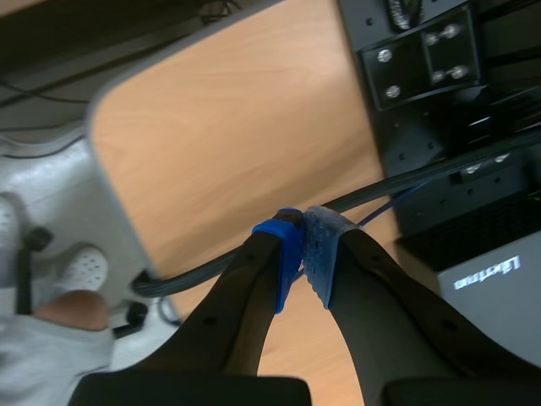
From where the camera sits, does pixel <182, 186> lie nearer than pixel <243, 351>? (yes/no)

no

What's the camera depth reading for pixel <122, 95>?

0.276 metres

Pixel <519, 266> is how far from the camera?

0.277 metres

